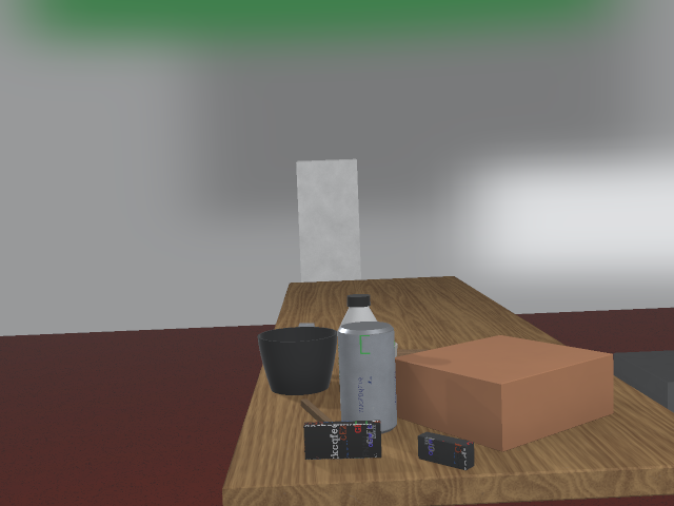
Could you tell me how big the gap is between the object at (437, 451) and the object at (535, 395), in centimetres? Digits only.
5.2

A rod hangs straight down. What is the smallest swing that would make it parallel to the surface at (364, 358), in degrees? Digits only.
0

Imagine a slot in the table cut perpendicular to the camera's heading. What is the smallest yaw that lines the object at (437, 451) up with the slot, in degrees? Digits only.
41

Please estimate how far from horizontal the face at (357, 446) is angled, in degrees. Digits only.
90

